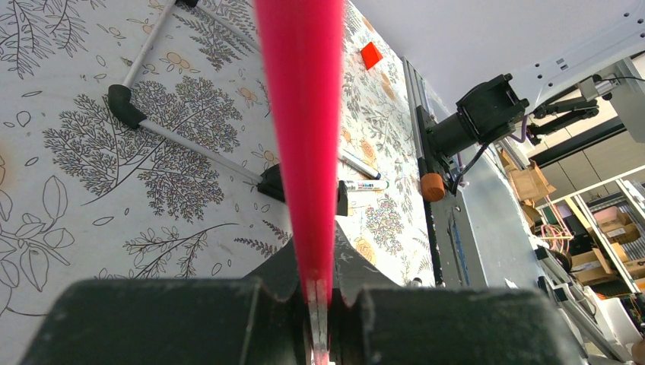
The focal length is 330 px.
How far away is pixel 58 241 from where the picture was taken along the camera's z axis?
13.3cm

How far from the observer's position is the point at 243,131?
0.25 m

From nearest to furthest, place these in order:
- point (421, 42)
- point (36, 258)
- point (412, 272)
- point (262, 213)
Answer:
point (36, 258), point (262, 213), point (412, 272), point (421, 42)

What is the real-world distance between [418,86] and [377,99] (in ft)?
0.99

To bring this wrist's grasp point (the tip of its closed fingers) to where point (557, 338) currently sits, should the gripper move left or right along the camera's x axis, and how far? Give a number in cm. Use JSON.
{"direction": "right", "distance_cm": 2.4}

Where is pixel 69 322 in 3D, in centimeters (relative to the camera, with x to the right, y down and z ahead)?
(-2.4, 1.3, 3.1)

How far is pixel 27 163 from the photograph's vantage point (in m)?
0.14

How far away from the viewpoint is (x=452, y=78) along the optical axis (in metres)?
0.83

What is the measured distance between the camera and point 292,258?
95 mm

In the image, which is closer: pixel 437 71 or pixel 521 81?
pixel 521 81

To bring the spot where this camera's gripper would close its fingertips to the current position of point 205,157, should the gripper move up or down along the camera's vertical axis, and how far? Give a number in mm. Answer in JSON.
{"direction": "up", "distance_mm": 37}

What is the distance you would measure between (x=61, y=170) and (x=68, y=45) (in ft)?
0.26

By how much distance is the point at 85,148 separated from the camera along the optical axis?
15.8 centimetres

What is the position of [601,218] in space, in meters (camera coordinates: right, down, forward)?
(3.027, 0.356, 3.529)

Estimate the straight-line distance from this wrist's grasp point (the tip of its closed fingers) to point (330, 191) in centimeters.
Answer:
9.5

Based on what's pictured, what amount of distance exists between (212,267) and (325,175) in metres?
0.15

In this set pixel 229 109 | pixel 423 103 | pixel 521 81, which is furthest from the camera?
pixel 423 103

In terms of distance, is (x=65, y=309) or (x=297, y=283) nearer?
(x=65, y=309)

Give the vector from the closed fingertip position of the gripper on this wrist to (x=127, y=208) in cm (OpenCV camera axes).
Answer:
(-9.4, -0.8, 1.0)

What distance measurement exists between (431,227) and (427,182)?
64 mm

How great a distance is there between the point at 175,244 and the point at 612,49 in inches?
22.37

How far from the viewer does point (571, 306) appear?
2.304 ft

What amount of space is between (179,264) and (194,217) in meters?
0.03

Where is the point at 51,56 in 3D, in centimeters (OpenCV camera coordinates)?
(-14.1, -6.7, 16.7)

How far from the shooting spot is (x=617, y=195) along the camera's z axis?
11.585 ft

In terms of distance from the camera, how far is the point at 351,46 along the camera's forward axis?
537 mm

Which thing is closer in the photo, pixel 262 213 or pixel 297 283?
pixel 297 283
